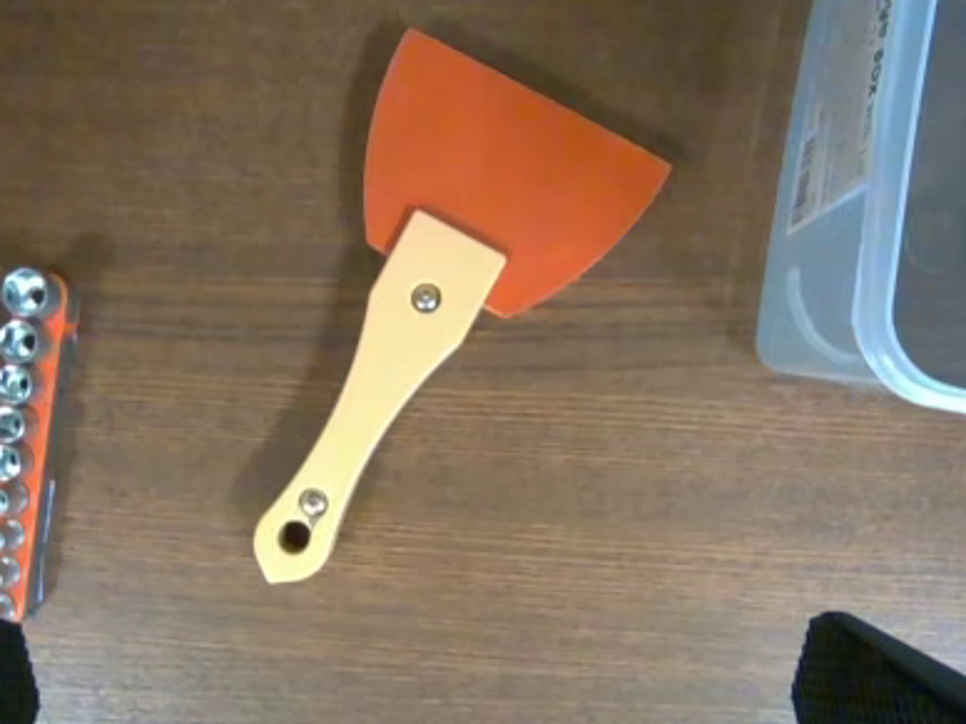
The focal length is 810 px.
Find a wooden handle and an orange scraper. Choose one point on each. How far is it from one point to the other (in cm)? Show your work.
Wooden handle: at (444, 269), depth: about 26.1 cm
Orange scraper: at (509, 187), depth: about 26.4 cm
Difference across the image: about 3.4 cm
Depth difference = 26.4 - 26.1 = 0.3 cm
Total distance = sqrt(difference across the image^2 + depth difference^2) = sqrt(3.4^2 + 0.3^2) = 3.4 cm
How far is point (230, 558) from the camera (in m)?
0.277
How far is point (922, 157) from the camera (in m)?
0.271
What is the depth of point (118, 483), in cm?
28.0
